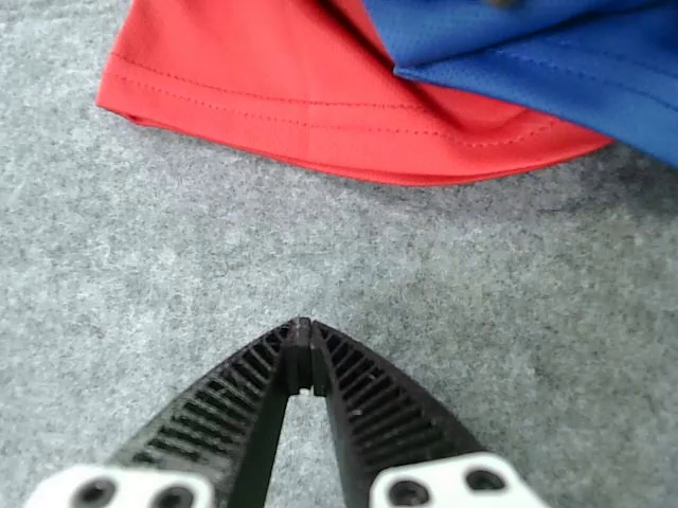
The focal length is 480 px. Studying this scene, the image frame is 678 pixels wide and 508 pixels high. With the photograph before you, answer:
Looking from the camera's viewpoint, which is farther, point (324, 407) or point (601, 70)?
point (324, 407)

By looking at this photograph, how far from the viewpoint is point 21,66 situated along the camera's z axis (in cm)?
17.6

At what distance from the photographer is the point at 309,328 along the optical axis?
123 mm

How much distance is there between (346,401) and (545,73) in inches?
3.37

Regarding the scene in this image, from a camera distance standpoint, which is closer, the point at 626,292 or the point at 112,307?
the point at 626,292

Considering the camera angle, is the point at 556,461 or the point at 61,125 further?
the point at 61,125

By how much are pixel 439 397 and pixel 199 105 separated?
0.112 m

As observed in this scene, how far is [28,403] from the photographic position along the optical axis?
0.157 m

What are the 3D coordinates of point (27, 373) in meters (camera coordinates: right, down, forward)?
(-0.099, 0.041, 0.159)

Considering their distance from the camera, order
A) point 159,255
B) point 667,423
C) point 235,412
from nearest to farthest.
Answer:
point 235,412 < point 667,423 < point 159,255

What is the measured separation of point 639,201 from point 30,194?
0.623 feet

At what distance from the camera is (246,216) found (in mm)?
150

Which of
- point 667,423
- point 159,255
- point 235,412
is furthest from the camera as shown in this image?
point 159,255

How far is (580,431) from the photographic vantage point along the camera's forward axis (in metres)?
0.124

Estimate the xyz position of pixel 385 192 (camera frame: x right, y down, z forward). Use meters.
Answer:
(0.017, -0.017, 0.143)

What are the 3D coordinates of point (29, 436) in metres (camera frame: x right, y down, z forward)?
(-0.096, 0.061, 0.156)

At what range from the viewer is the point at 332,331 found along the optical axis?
118mm

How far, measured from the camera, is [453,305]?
13.4 centimetres

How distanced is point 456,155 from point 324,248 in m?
0.046

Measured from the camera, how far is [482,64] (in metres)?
0.114

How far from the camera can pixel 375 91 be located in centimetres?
12.8

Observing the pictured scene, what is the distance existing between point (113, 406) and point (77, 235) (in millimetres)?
57

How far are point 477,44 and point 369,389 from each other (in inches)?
3.15
